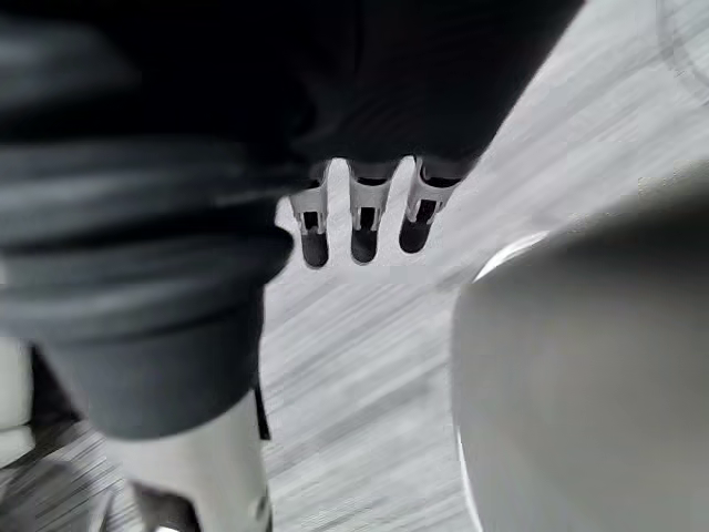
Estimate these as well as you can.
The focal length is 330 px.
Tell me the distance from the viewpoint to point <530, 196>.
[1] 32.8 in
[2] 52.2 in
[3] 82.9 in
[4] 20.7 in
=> 4
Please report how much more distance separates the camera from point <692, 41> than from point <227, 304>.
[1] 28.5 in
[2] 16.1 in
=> 2
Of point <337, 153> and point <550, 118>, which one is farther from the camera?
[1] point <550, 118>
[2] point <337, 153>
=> 1
